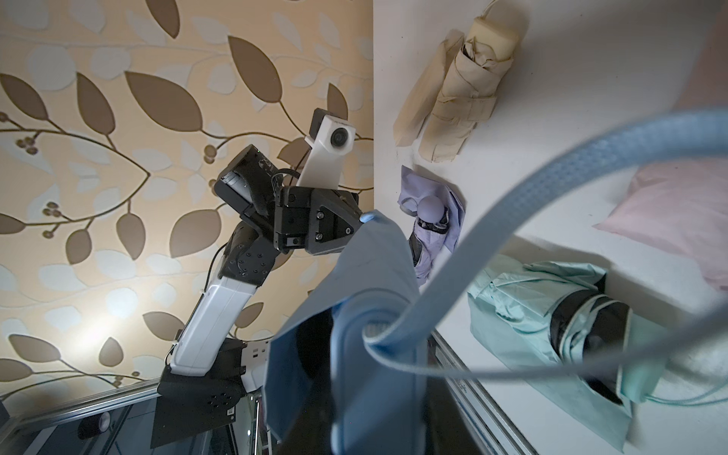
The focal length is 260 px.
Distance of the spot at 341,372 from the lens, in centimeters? The spot at 341,372 sits about 7.3 centimeters away.
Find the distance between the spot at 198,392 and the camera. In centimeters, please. That's 37.7 centimeters.
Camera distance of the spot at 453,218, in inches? It's roughly 15.0 inches from the lens.
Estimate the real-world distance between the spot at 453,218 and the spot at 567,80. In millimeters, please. My estimate is 202 millimeters.
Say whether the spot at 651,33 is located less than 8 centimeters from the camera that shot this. no
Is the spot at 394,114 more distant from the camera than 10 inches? yes
